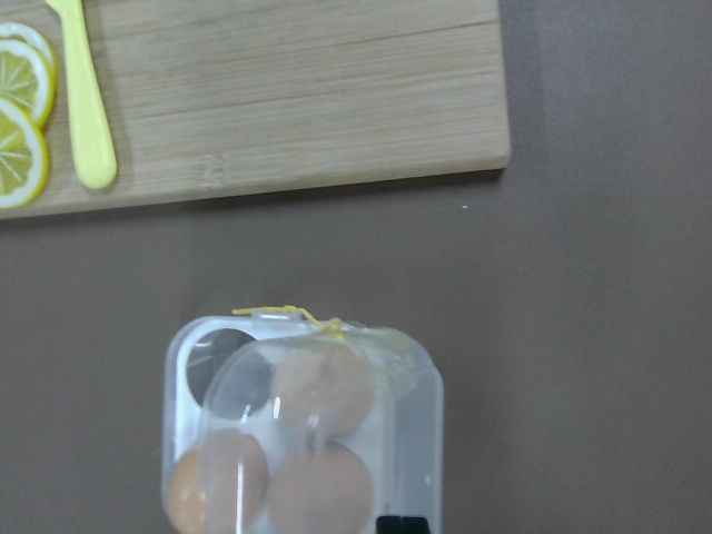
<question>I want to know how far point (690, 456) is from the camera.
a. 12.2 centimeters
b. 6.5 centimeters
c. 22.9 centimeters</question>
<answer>c.</answer>
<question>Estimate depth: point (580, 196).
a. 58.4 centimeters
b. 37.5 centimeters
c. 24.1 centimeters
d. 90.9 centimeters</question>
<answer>c.</answer>
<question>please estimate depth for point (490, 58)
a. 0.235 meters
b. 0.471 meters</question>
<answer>a.</answer>
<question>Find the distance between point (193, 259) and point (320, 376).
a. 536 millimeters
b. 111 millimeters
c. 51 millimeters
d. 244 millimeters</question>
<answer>b.</answer>
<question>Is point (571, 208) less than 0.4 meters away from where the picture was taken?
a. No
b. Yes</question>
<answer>b.</answer>
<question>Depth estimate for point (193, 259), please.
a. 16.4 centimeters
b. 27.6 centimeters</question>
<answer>b.</answer>
